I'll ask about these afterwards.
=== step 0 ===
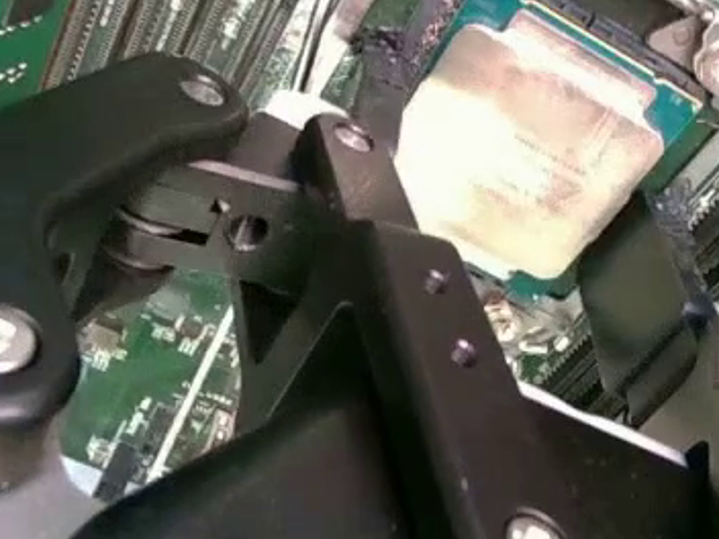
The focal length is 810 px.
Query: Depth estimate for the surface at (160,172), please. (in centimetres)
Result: 9.9 cm
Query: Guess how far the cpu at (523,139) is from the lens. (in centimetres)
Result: 13.5 cm
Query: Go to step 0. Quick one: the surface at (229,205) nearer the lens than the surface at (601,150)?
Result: Yes
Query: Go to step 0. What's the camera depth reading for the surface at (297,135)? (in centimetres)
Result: 11.7 cm
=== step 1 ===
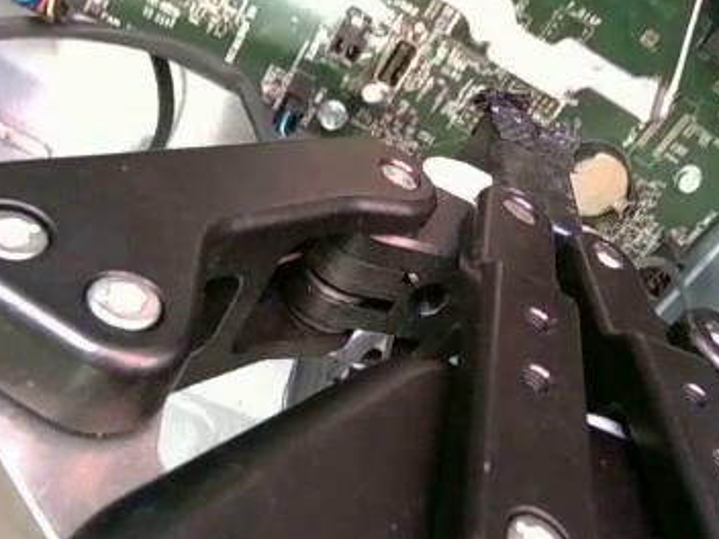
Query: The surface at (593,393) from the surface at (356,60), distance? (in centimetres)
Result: 13.1 cm
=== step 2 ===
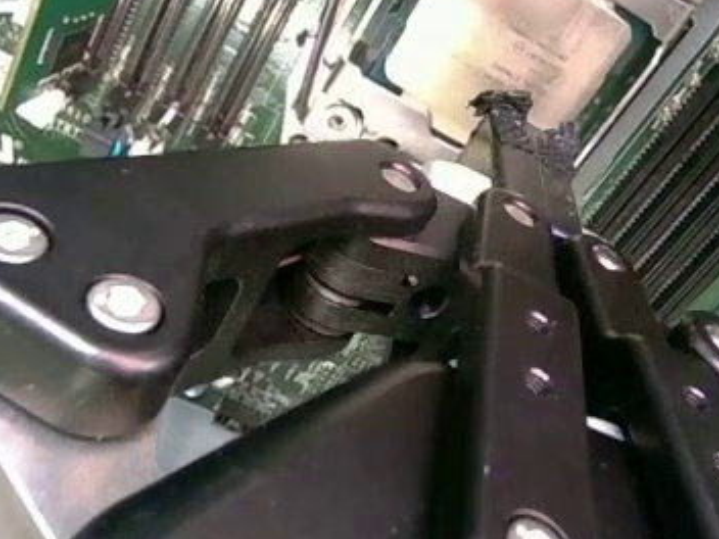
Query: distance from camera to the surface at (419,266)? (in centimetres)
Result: 11.1 cm
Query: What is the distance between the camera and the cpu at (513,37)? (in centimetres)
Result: 16.8 cm
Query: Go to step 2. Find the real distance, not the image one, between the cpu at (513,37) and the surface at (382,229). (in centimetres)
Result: 7.9 cm
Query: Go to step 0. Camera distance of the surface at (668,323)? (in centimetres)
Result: 12.1 cm
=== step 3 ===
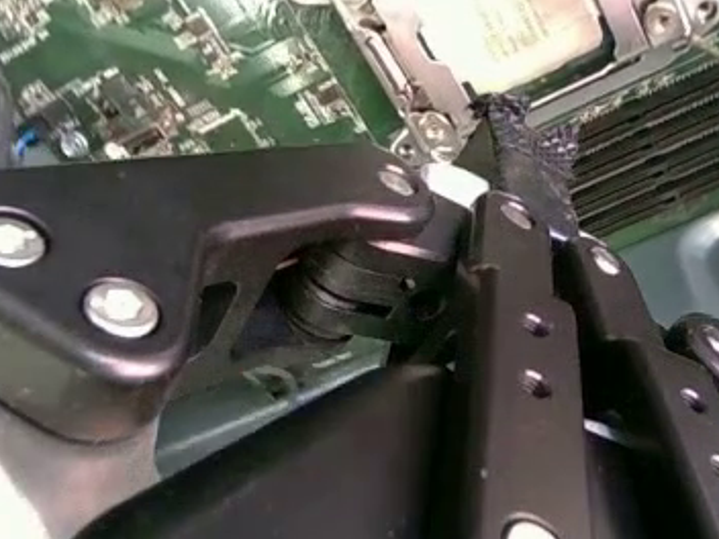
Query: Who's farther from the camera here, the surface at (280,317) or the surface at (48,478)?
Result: The surface at (280,317)
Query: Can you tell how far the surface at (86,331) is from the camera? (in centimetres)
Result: 7.0 cm
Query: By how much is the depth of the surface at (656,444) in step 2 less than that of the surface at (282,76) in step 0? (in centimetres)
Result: 6.1 cm
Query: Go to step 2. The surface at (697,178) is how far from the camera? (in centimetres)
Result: 18.9 cm
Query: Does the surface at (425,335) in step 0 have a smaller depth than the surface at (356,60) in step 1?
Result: Yes
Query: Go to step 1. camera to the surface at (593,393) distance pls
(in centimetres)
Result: 10.5 cm
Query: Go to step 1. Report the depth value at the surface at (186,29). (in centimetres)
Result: 21.2 cm
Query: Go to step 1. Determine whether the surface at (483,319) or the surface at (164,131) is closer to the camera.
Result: The surface at (483,319)
